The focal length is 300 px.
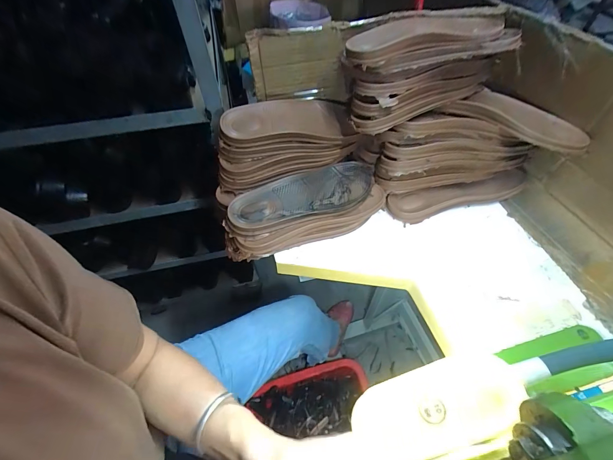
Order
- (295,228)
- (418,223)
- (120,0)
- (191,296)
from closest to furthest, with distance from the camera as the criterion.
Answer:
(295,228)
(418,223)
(120,0)
(191,296)

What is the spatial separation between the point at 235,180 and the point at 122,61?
318mm

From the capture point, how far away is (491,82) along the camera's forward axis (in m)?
0.617

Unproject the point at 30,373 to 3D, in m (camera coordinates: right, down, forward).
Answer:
(-0.171, 0.088, 0.184)

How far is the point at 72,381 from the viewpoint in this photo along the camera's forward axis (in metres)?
0.210

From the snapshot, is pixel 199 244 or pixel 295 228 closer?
pixel 295 228

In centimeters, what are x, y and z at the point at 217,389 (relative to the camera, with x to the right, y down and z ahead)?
(-9.5, 17.1, 31.9)

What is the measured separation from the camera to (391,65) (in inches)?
19.52

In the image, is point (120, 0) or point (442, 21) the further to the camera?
point (120, 0)

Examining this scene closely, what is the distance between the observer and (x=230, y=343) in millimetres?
576

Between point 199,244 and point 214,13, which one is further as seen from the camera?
point 214,13

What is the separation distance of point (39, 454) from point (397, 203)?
54.9cm

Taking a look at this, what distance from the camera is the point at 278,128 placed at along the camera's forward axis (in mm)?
540

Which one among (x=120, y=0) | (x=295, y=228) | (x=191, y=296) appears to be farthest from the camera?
(x=191, y=296)

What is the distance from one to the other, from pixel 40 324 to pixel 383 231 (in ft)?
1.580

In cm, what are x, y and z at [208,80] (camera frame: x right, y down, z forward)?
(-18.1, -27.5, 54.9)

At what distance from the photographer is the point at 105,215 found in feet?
2.474

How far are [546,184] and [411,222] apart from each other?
30.6 cm

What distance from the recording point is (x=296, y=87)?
62.4cm

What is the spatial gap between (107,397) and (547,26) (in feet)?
2.564

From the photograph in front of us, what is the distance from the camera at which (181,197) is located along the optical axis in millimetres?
790

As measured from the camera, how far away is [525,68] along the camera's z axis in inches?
22.66

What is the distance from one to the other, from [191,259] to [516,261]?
0.863 m
